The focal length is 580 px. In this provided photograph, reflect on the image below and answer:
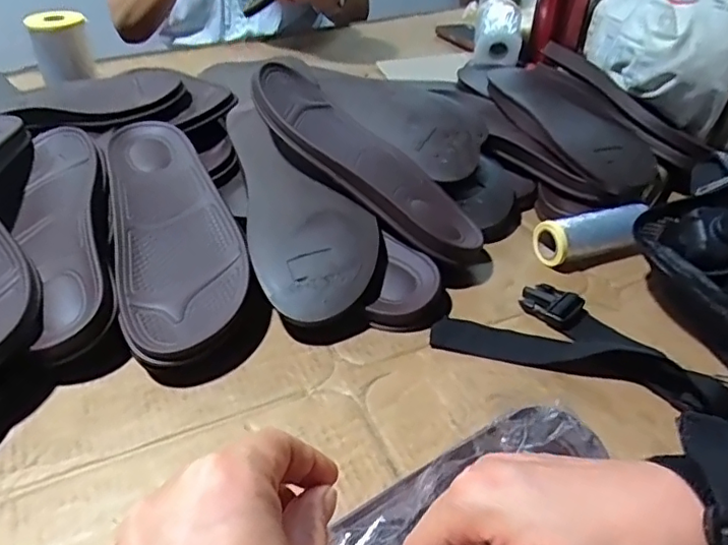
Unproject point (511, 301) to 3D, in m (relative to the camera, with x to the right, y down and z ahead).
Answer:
(0.123, 0.024, 0.480)

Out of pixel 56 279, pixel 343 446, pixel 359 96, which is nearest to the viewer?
pixel 343 446

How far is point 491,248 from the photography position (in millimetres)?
539

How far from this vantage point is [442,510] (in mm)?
242

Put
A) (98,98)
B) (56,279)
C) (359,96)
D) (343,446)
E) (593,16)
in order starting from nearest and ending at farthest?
(343,446) → (56,279) → (359,96) → (98,98) → (593,16)

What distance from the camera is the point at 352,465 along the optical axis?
1.179 feet

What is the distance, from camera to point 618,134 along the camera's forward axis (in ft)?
1.99

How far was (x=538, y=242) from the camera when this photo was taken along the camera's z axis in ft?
1.72

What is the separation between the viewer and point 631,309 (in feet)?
1.59

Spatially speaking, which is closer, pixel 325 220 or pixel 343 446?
pixel 343 446

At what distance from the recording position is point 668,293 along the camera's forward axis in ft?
1.52

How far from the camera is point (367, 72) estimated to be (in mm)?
873

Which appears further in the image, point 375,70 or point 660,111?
point 375,70

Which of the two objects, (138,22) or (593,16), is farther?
(138,22)

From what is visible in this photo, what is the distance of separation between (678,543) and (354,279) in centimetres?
28.0

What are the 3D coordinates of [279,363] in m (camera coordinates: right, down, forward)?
(-0.062, 0.066, 0.421)

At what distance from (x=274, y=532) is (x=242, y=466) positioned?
0.02m

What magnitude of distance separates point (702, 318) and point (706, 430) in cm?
21.2

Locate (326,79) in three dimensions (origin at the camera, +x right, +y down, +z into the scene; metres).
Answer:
(-0.040, -0.207, 0.624)

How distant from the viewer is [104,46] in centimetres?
157.5

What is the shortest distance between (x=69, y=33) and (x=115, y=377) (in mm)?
533

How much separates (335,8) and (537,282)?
2.363 feet

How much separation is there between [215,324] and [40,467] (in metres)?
0.14
